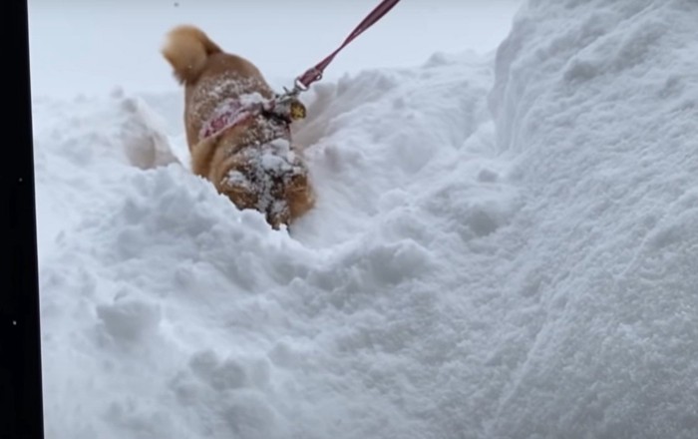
> Need the closer of the brown dog at 237,129 and pixel 642,342 to the camera.
pixel 642,342
> Please give distance of the red harness at 239,116 from the brown dog at 237,129. Give it in cm. A rough figure will do. Don't use digits.
four centimetres
> depth of the red harness at 239,116
Give it in cm. A rough figure will do. Don't use digits.
two hundred eighty-six centimetres
> Give me the depth of pixel 569,284. Give it in cm. A rough figure will do. Don't use digits.
one hundred ninety-five centimetres
> How far back from the lens is pixel 441,375 (cm)? A rough figure will do. Don't use digits.
one hundred ninety-five centimetres
> Tell me the distance from the viewpoint to pixel 160,10. Give it in cm. A rough figure will do. Don't use digits.
three hundred seven centimetres
> Find the real distance, not the image one, between pixel 569,284 and pixel 642,342. Give it in cm. A rough figure will do. Don't use digits.
sixteen centimetres
